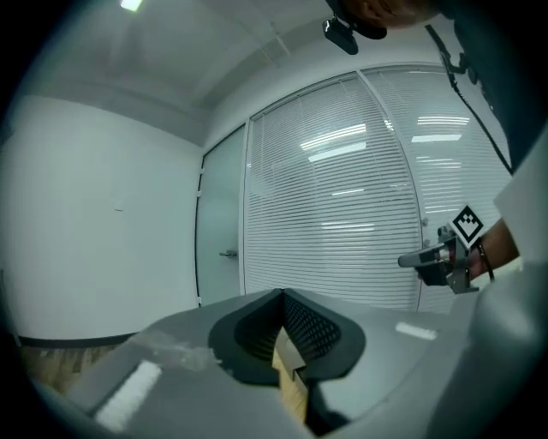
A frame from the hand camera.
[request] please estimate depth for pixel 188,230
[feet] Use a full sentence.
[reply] Pixel 188,230 is at a depth of 4.6 ft.
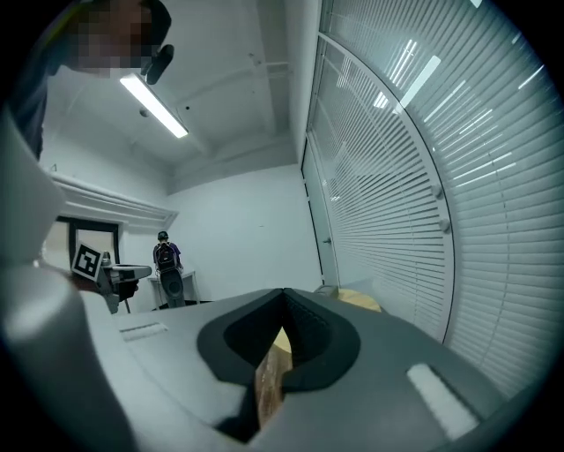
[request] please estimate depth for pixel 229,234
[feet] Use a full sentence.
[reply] Pixel 229,234 is at a depth of 7.5 ft.
